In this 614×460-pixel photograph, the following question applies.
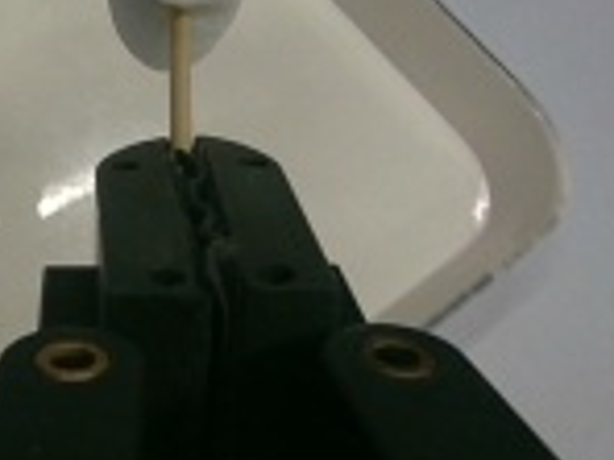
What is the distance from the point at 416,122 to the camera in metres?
0.23

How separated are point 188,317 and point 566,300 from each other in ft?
0.53

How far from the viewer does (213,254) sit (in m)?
0.09

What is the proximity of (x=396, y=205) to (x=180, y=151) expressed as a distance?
11.1 centimetres

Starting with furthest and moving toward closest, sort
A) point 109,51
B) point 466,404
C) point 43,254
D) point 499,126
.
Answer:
point 499,126, point 109,51, point 43,254, point 466,404

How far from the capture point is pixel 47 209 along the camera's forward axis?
18.0 cm

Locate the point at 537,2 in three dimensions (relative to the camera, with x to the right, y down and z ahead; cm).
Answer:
(6.4, -6.6, 27.9)

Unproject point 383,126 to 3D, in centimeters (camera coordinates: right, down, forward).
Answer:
(1.7, -2.5, 22.8)

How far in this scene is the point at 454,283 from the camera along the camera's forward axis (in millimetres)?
212

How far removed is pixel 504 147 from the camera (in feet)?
0.74

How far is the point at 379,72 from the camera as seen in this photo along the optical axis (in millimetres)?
235

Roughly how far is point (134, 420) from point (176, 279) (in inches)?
0.76

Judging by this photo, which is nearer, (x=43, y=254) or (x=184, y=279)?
(x=184, y=279)

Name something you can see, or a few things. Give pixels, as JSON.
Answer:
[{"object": "thin wooden skewer", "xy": [176, 97]}]

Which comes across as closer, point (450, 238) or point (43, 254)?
point (43, 254)

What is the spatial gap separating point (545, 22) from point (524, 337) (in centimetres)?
10.3

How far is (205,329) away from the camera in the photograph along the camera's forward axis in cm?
8.0

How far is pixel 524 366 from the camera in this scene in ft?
0.70
